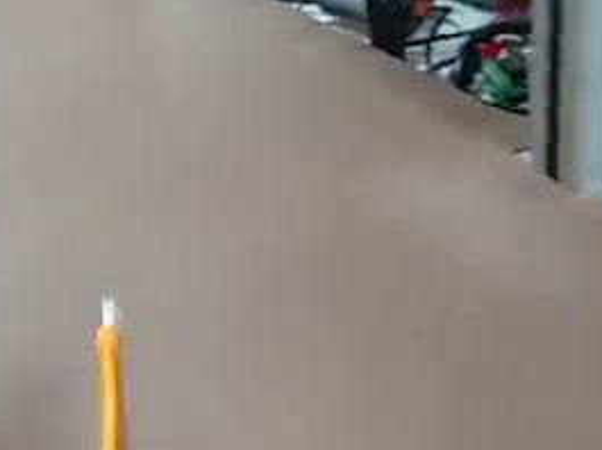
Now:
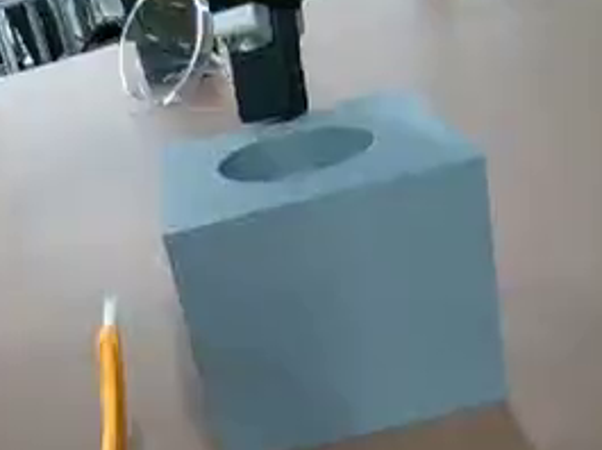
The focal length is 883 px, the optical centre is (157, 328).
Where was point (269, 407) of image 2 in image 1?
out of view
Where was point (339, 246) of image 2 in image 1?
out of view
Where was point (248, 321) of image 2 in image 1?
out of view
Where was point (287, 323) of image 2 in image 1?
out of view
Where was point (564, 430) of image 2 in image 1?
out of view
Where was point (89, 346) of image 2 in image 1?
out of view
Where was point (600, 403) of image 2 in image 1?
out of view
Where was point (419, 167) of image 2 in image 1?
out of view
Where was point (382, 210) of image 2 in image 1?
out of view
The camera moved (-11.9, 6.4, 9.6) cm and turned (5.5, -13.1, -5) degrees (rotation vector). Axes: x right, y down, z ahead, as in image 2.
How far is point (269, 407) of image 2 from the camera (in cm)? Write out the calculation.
Same point in image 1: out of view, so can't triangulate
Estimated depth ≈ 26.6 cm
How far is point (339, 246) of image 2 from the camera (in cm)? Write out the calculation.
Same point in image 1: out of view, so can't triangulate
Estimated depth ≈ 24.2 cm
